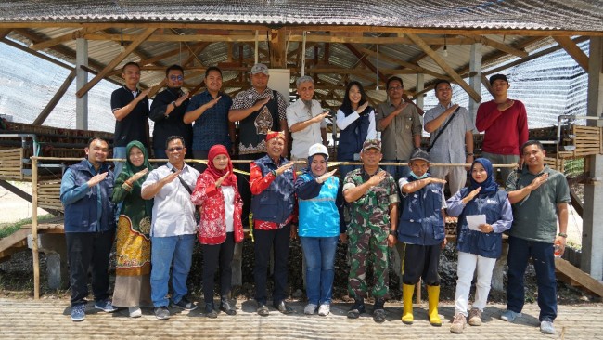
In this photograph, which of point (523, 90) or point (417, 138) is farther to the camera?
point (523, 90)

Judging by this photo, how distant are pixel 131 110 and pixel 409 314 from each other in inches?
133

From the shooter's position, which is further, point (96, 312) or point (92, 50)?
point (92, 50)

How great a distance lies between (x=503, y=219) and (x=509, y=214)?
8 cm

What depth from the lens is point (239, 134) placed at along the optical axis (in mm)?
4746

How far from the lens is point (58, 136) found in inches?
235

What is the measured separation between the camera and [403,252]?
4.70m

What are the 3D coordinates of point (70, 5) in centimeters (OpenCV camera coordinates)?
(-287, -205, 564)

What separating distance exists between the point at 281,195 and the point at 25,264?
479 cm

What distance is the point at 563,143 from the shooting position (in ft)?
18.3

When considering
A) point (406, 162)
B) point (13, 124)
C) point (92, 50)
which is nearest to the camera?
point (406, 162)

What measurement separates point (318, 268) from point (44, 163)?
374 centimetres

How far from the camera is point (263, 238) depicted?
4.21m

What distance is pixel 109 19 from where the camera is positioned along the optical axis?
15.7 ft

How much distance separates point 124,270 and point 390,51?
8.12 metres

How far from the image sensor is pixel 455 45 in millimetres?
9000

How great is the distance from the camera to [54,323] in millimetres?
4082

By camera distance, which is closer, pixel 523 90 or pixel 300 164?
pixel 300 164

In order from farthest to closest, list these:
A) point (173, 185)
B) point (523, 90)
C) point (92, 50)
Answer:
point (523, 90) > point (92, 50) > point (173, 185)

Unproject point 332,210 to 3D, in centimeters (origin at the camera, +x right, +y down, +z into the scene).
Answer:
(29, 37, 420)

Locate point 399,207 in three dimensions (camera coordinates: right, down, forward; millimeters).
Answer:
(920, 353, 4262)

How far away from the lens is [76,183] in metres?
4.02

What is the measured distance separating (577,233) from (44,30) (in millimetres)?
13331
